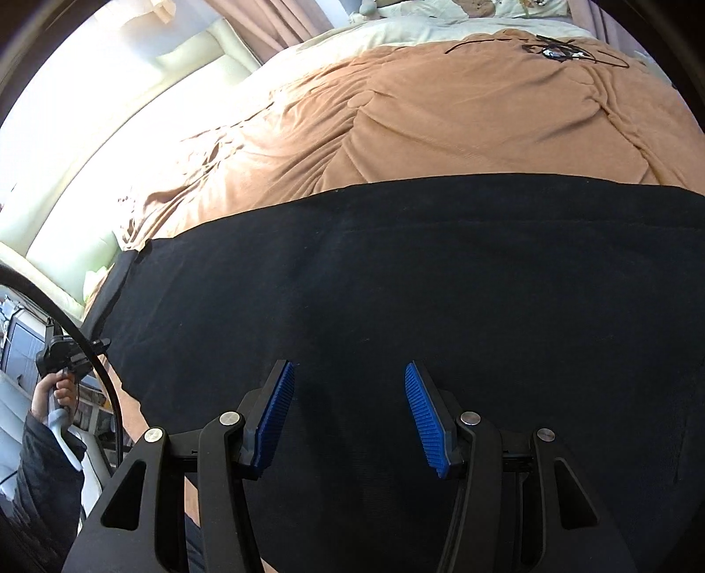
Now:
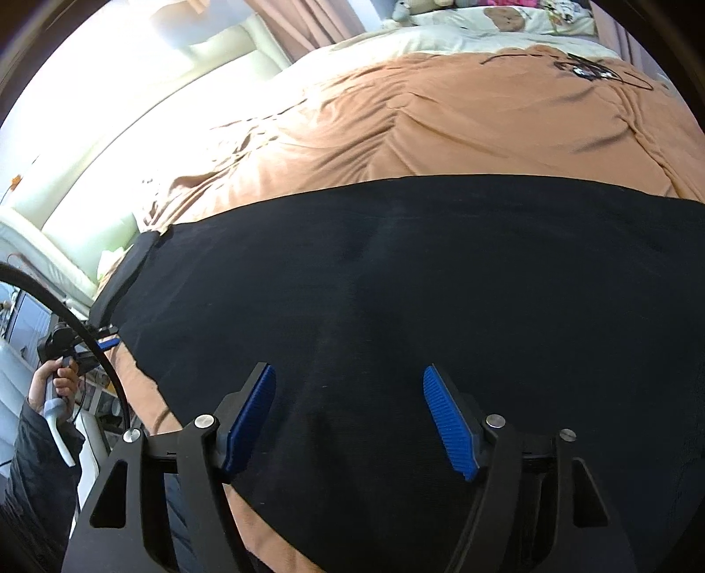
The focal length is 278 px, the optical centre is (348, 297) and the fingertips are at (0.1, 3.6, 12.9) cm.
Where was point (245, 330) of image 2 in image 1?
[213, 348]
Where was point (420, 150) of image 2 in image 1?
[376, 153]
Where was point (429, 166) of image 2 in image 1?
[382, 171]
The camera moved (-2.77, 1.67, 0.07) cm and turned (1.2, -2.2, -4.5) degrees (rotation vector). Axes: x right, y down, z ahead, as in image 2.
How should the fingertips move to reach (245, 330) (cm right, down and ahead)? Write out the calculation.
In image 1: (213, 348)
Lens distortion: too large to triangulate
Depth ≈ 18.9 cm
Right of the camera ≈ -7.4 cm
Down from the camera ≈ 2.4 cm
Offset = (right, down, depth) - fingertips = (-7.4, 2.4, 18.9) - (0.1, 3.6, 12.9) = (-7.5, -1.2, 6.0) cm
Between the fingers? no
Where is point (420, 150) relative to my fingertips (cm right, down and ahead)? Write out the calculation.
In image 1: (376, 153)
Lens distortion: too large to triangulate
Depth ≈ 27.1 cm
Right of the camera ≈ 8.0 cm
Down from the camera ≈ -16.3 cm
Offset = (right, down, depth) - fingertips = (8.0, -16.3, 27.1) - (0.1, 3.6, 12.9) = (7.9, -19.9, 14.2) cm
Between the fingers? no
